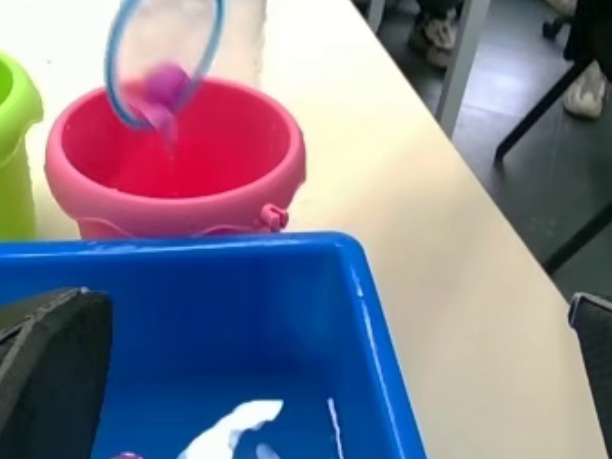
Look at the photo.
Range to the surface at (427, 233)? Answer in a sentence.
It's 42.5cm away.
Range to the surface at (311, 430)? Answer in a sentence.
It's 27.7cm away.
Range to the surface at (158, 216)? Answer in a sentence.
It's 27.6cm away.
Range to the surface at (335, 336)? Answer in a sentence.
It's 28.0cm away.
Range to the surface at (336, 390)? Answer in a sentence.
It's 27.6cm away.
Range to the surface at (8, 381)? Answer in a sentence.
It's 6.6cm away.
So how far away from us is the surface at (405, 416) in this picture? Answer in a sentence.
Its depth is about 21.4cm.
